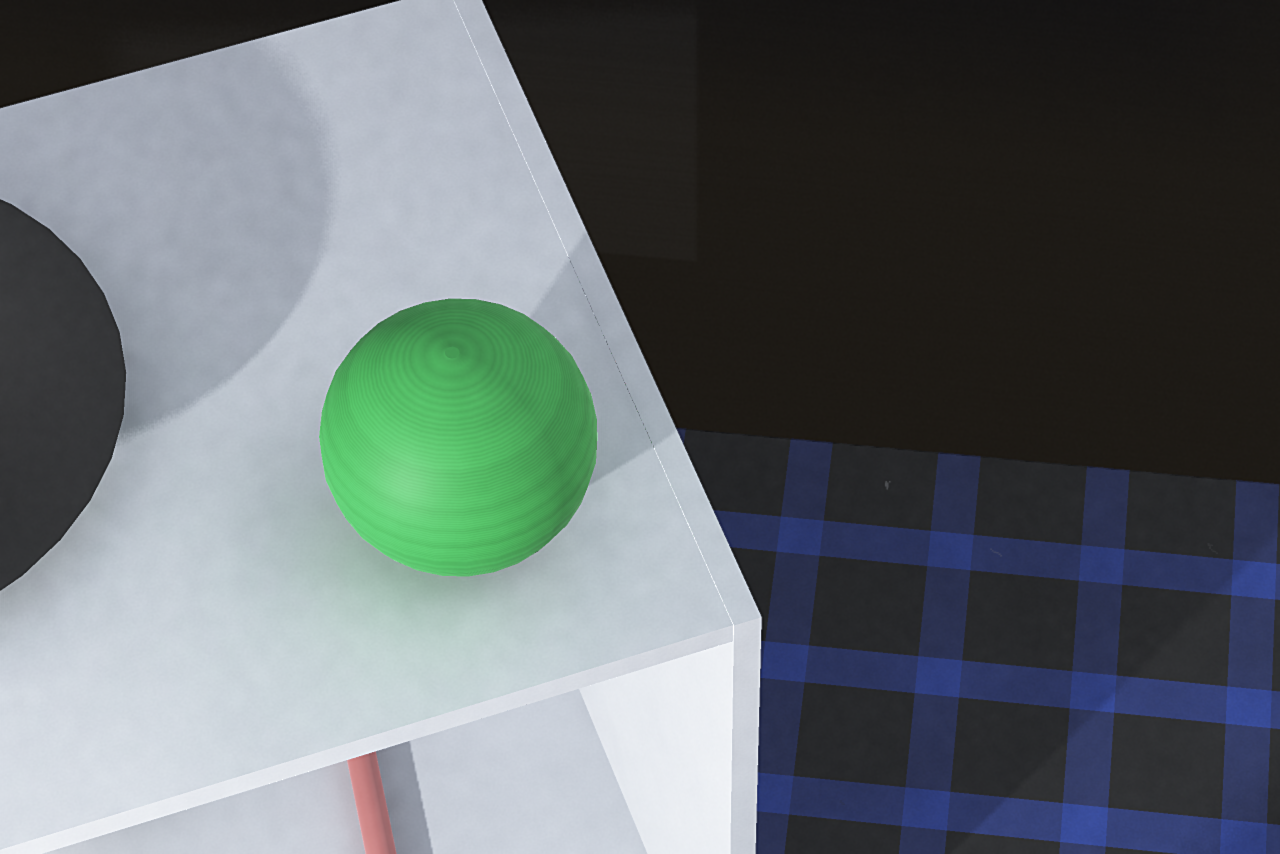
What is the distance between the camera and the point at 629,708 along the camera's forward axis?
1.14m

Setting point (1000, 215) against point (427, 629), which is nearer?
point (427, 629)

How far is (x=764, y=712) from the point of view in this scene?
1.22 m

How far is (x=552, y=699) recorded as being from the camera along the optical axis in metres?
1.22

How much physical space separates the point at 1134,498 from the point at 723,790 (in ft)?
0.89

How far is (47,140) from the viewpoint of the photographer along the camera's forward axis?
41.97 inches

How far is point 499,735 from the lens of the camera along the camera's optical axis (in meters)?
1.21

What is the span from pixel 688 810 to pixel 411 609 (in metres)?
0.15

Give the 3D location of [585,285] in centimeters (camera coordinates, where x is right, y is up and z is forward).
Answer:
(-1.4, 3.6, 103.5)

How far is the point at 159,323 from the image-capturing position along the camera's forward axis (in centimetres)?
102.9

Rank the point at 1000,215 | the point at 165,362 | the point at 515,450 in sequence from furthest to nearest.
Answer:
the point at 1000,215
the point at 165,362
the point at 515,450

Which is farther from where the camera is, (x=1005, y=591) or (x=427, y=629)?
(x=1005, y=591)

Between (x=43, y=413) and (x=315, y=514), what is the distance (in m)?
0.07

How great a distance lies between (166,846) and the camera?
1187 millimetres

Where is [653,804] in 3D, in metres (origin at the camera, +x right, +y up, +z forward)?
(0.004, -0.108, 1.150)

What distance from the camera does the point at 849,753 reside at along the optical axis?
3.976ft

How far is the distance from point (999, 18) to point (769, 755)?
0.25 meters
